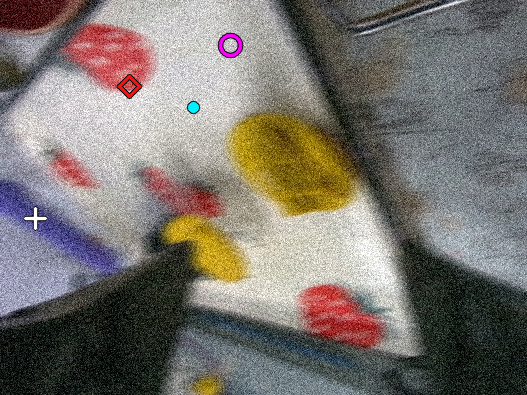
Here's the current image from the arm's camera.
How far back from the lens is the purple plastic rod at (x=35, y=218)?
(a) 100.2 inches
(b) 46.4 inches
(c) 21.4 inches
(c) 21.4 inches
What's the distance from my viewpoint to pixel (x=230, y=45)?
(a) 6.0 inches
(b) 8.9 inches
(a) 6.0 inches
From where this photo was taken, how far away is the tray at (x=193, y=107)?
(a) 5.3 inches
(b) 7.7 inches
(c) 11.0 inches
(b) 7.7 inches
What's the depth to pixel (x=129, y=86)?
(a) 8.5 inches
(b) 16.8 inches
(a) 8.5 inches
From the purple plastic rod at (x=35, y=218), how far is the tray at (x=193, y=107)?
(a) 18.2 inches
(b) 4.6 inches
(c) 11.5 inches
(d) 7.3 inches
(a) 18.2 inches
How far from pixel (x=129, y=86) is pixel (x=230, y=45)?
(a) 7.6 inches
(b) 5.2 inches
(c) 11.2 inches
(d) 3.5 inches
(d) 3.5 inches
